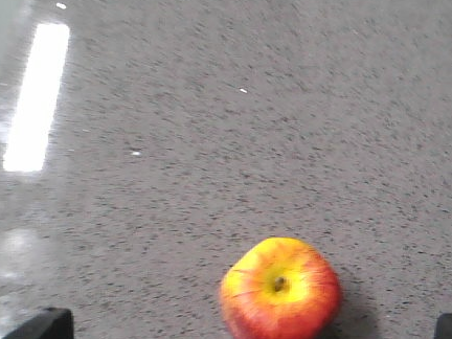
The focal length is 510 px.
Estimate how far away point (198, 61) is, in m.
0.469
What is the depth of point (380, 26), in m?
0.502
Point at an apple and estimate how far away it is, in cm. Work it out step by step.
Location: (280, 295)
Opposite edges: (236, 262), (318, 332)
Size in the image = √((318 − 236)² + (332 − 262)²) = 108 px
Actual size ≈ 5.9 cm
Depth = focal length × actual size ÷ size in the image = 510 × 5.9 ÷ 108 = 27.9 cm
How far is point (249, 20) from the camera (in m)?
0.503
